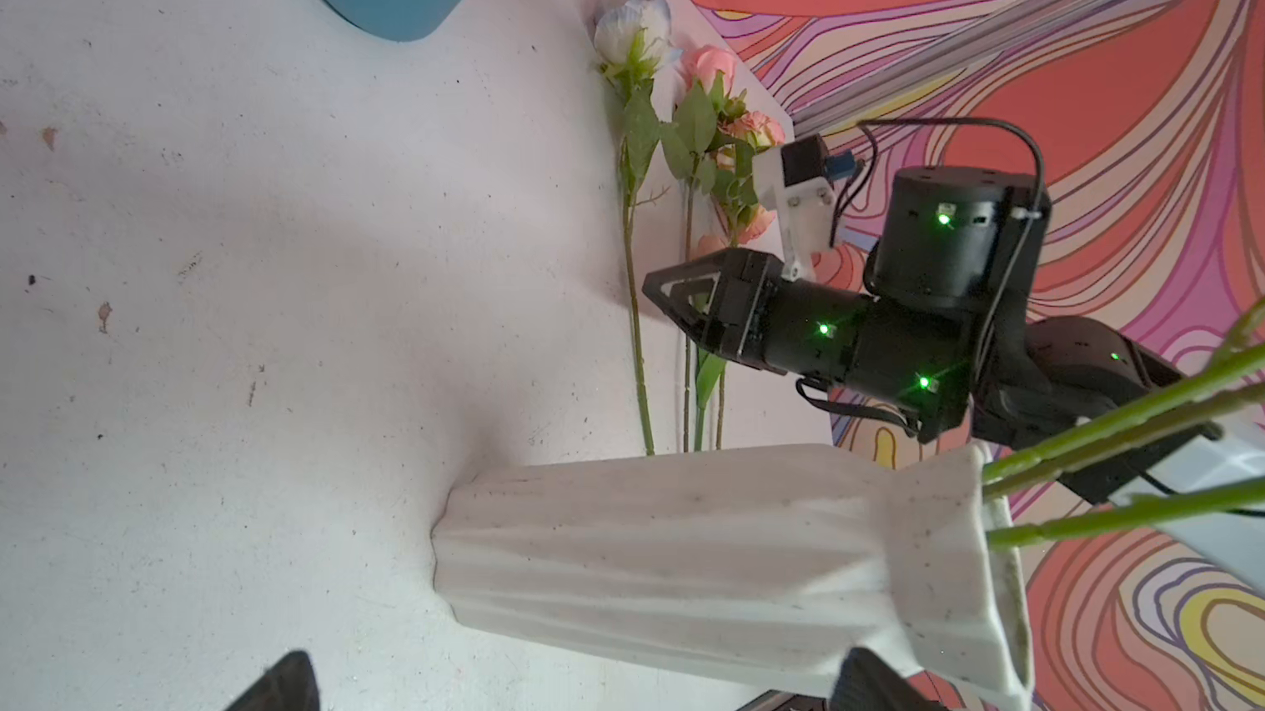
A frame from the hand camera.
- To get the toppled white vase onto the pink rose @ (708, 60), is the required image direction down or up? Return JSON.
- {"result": "up"}
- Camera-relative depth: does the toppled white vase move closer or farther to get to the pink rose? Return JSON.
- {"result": "farther"}
